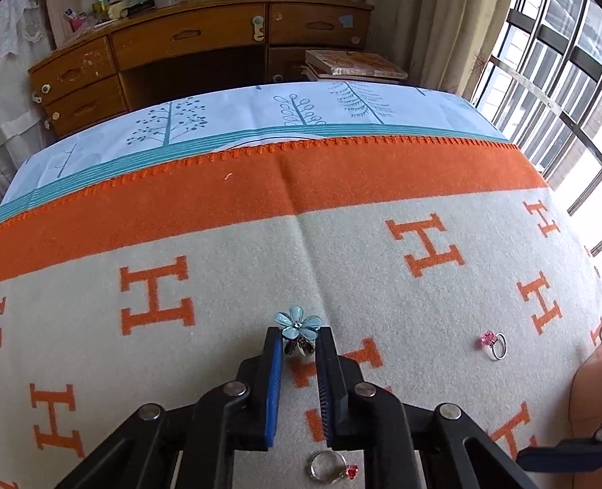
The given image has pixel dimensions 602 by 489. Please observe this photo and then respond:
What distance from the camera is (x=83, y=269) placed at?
144 millimetres

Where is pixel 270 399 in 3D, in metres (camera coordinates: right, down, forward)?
(-0.009, 0.047, 0.075)

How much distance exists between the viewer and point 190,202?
0.179m

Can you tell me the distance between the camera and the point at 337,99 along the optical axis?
10.95 inches

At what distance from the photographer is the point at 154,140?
0.730ft

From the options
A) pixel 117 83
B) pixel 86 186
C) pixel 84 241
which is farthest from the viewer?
pixel 117 83

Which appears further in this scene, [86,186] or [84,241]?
[86,186]

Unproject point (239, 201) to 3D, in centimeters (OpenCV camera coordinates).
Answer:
(-4.1, -2.9, 18.1)

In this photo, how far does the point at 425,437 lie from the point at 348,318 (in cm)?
8.3

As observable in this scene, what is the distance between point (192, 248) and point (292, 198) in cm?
7.4

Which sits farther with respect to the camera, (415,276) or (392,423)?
(415,276)

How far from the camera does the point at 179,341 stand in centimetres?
12.7

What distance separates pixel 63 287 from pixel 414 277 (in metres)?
0.231

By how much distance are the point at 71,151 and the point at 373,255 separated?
328 millimetres

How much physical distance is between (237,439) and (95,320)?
123 mm

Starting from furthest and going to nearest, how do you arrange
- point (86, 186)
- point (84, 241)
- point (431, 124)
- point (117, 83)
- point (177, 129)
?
1. point (117, 83)
2. point (431, 124)
3. point (177, 129)
4. point (86, 186)
5. point (84, 241)

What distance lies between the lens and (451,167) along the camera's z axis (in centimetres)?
22.6

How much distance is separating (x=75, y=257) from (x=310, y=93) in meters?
0.281

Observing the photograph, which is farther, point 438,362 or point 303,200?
point 303,200

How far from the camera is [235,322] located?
0.136 meters

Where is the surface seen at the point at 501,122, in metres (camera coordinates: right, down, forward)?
(0.603, -0.384, 0.617)

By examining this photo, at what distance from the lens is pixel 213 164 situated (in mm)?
201

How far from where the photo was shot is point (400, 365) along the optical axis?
12.8cm
